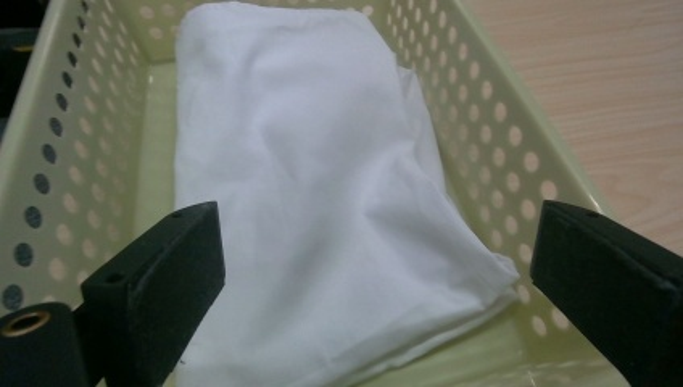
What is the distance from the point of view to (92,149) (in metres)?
0.174

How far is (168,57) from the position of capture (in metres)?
0.275

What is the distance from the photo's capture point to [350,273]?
0.168 metres

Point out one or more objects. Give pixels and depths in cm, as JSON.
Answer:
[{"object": "folded white cloth", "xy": [314, 186], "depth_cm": 18.0}, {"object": "pale perforated plastic basket", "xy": [498, 121], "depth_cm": 16.9}]

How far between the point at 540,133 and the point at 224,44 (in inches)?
6.92

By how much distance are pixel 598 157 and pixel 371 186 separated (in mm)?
173

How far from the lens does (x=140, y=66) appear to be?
255 millimetres

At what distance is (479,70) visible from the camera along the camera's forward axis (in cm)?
17.8

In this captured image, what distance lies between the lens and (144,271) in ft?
0.203

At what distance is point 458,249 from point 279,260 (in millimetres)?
83

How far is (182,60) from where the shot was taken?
220mm

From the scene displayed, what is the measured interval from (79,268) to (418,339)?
0.151 metres

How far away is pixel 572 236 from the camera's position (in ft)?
0.257

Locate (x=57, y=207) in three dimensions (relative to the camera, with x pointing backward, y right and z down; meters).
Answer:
(-0.142, -0.117, 0.005)

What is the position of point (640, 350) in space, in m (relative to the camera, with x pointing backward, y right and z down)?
(-0.064, 0.055, 0.029)

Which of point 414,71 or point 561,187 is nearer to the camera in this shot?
point 561,187

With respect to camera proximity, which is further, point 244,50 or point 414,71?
point 414,71

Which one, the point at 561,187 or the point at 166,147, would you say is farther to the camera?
the point at 166,147
